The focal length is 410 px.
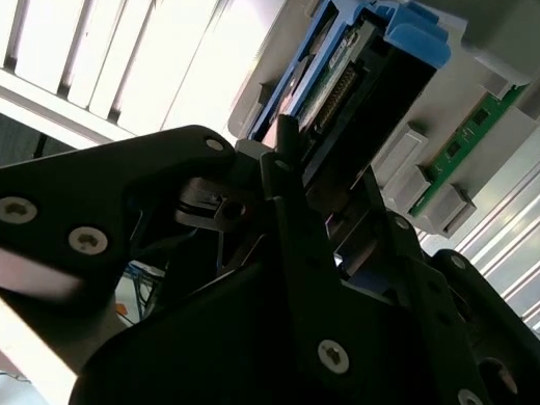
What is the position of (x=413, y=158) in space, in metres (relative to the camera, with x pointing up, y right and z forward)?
(0.034, 0.110, 0.308)

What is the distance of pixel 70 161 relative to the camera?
0.275 ft

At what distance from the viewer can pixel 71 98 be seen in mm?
316

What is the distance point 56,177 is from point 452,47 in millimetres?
276

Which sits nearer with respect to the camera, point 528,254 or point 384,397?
point 384,397

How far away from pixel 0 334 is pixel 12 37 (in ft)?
0.98

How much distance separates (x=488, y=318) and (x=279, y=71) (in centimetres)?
22.6

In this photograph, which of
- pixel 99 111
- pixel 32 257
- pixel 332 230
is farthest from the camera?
pixel 99 111

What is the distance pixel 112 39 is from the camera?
29.1 cm

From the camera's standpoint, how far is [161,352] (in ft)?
0.21

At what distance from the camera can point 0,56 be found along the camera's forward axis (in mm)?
301

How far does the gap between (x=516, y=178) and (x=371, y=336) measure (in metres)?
0.32

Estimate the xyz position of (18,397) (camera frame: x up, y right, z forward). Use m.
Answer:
(-0.805, -1.040, 1.759)

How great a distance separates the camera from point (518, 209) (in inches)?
13.60

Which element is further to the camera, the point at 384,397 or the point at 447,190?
the point at 447,190

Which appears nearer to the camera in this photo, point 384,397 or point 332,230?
point 384,397

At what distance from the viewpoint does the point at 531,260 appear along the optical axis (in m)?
0.37

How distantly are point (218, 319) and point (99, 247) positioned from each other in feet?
0.08

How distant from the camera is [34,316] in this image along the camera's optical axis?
6.7cm

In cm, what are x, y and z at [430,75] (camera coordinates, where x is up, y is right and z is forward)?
(3.5, 4.4, 11.0)

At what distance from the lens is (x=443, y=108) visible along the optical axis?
0.30m

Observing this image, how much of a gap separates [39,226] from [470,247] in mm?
376

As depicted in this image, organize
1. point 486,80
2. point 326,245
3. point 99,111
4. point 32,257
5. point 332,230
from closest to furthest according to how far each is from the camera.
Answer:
point 32,257 < point 326,245 < point 332,230 < point 486,80 < point 99,111
